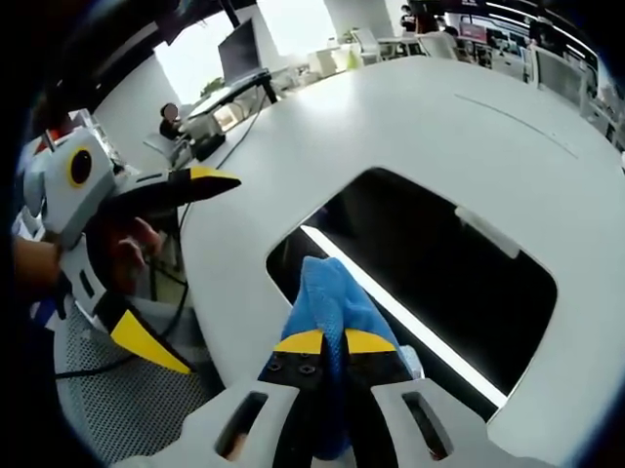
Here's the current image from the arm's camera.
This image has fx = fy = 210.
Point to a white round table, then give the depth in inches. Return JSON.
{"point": [409, 128], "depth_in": 9.9}
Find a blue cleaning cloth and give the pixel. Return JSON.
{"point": [327, 297]}
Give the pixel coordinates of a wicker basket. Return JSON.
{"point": null}
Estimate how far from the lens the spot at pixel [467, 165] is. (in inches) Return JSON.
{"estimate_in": 7.2}
